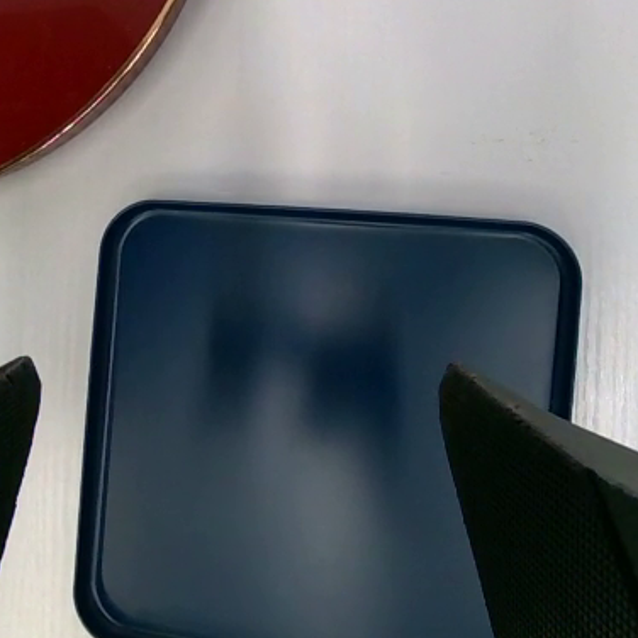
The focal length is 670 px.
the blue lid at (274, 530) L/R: Right
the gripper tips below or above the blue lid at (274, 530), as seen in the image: Above
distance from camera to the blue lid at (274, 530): 27 centimetres
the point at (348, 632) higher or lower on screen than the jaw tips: Lower
